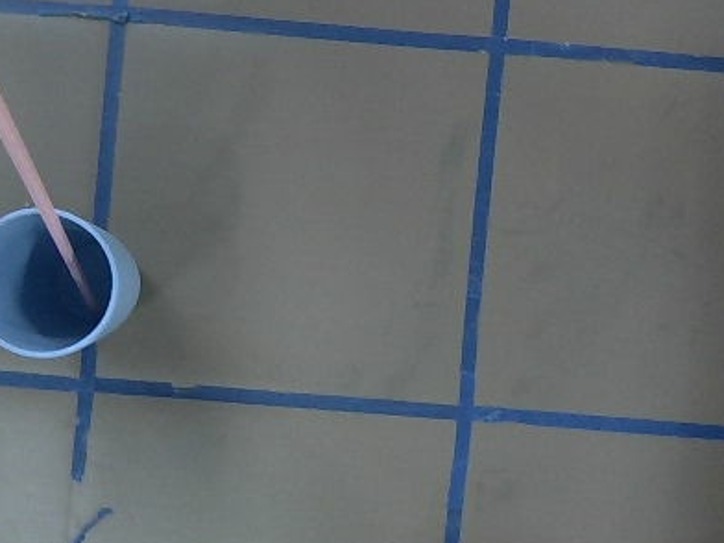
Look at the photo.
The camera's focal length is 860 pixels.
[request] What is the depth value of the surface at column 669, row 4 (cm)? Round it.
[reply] ~55cm
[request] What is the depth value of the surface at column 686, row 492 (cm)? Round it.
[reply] ~55cm
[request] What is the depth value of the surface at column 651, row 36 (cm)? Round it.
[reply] ~55cm
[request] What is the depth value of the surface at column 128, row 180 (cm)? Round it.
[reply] ~55cm
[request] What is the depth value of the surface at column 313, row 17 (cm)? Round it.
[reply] ~55cm
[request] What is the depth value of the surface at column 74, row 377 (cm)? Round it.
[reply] ~55cm
